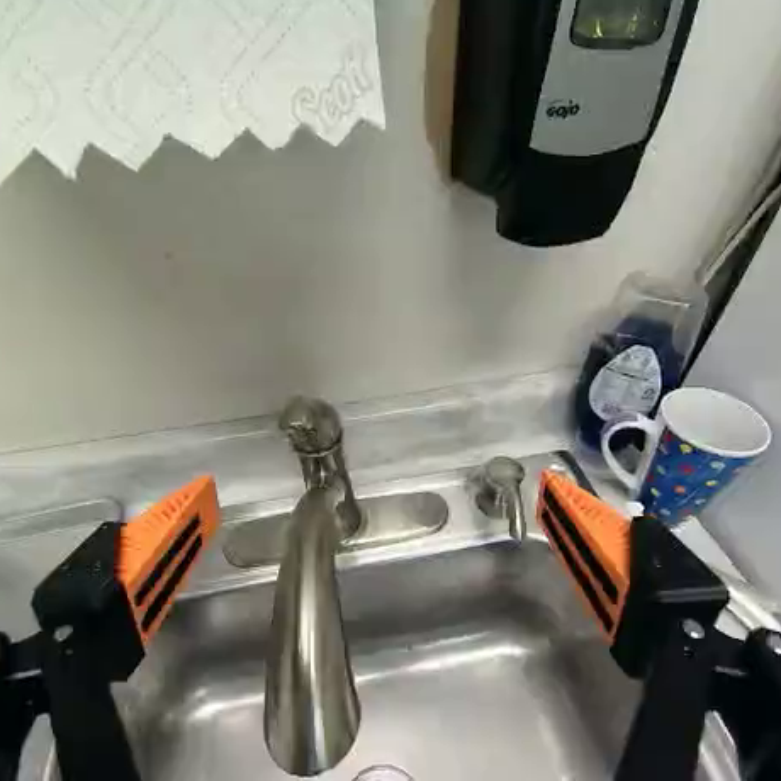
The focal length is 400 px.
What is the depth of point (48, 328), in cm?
37.4
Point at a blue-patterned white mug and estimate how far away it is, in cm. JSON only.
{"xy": [707, 433], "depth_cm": 37.4}
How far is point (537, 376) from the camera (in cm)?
51.3
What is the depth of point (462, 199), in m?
0.356
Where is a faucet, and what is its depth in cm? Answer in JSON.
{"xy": [311, 696], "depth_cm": 20.1}
